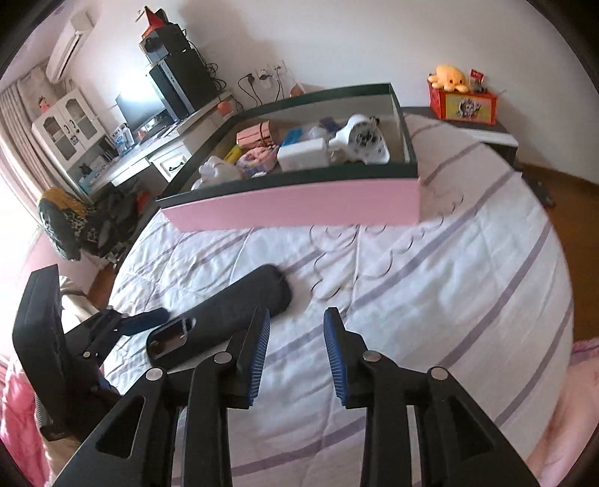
How far apart are point column 372, row 217 and point column 448, row 138 in real space, point to point?
0.177 m
Report the depth value at point column 441, row 311.
0.121 m
Say the depth of point column 242, row 110.
1.180 m
Measure point column 242, row 110 to point column 455, row 339, straight line.
1.487 m
